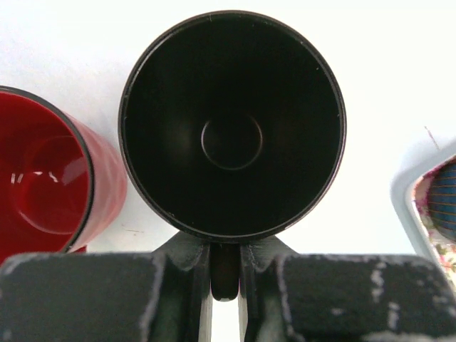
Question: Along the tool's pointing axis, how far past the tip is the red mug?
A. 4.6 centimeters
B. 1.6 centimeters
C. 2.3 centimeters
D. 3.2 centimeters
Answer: A. 4.6 centimeters

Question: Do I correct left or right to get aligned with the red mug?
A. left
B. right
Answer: A. left

